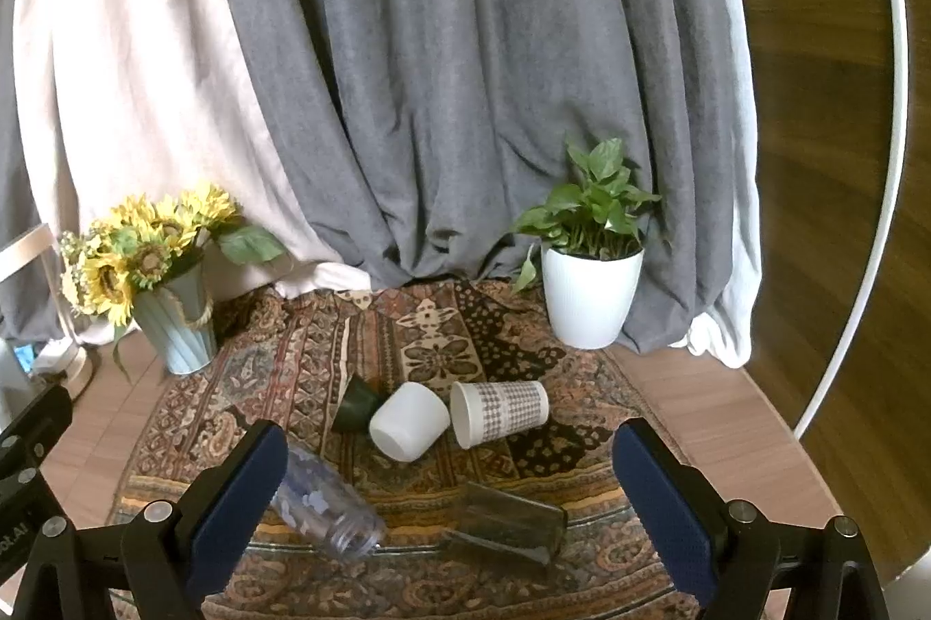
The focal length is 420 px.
distance from camera to the white cup?
A) 228.3 centimeters B) 128.0 centimeters C) 40.3 centimeters D) 71.8 centimeters
C
Is the breadth of the white cup smaller than 4 centimeters?
A) No B) Yes
A
Estimate how far from the lens the rug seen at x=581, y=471 is.
A) 83.6 centimeters B) 175.9 centimeters C) 370.0 centimeters D) 39.8 centimeters
D
